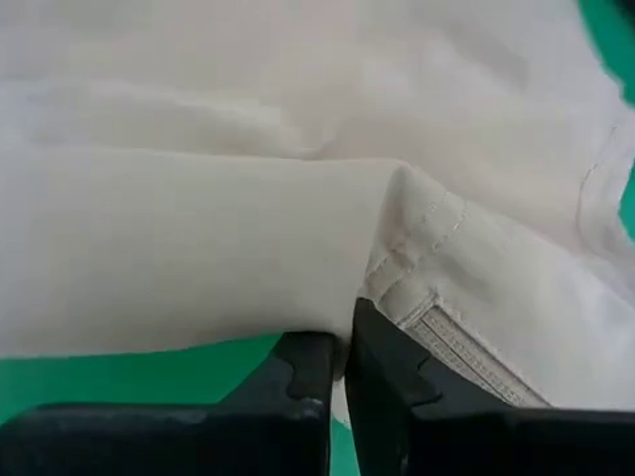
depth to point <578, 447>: 36 mm
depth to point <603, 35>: 432 mm
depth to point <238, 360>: 203 mm
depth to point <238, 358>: 203 mm
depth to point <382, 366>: 68 mm
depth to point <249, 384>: 62 mm
